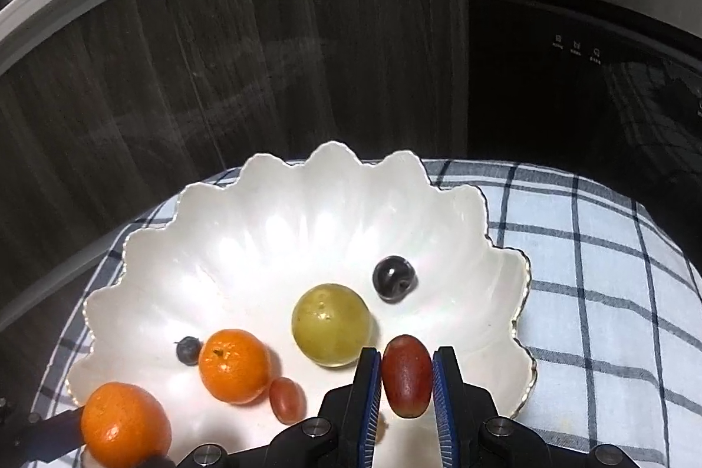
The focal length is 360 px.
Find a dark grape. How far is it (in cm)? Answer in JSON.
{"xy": [395, 277], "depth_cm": 23.4}
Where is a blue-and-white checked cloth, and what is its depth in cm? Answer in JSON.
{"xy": [607, 325], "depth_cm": 21.8}
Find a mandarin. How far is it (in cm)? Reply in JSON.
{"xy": [126, 434], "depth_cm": 10.0}
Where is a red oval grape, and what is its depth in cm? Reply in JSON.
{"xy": [406, 378], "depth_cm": 11.5}
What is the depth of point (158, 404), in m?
0.12
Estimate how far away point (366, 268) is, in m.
0.26
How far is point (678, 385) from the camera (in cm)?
17.7
